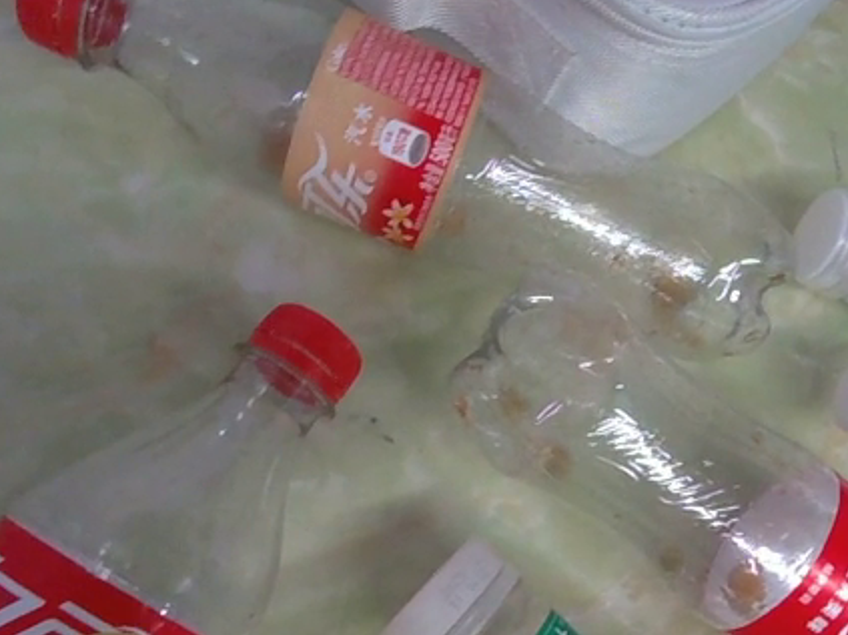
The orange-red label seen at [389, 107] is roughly 4 cm across.
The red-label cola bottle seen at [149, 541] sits 17 cm from the camera.
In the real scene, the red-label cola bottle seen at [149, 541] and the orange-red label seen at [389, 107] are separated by 13 cm, point to point.
